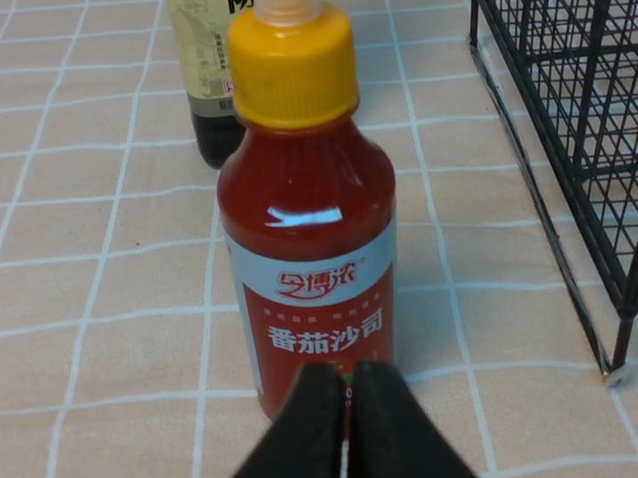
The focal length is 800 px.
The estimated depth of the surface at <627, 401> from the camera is 27.6 cm.
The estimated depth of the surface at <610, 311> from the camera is 30.4 cm.
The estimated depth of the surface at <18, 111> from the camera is 43.3 cm.
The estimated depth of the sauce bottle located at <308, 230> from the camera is 19.8 cm.
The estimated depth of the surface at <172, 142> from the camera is 40.3 cm.
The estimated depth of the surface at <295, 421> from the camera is 9.5 cm.
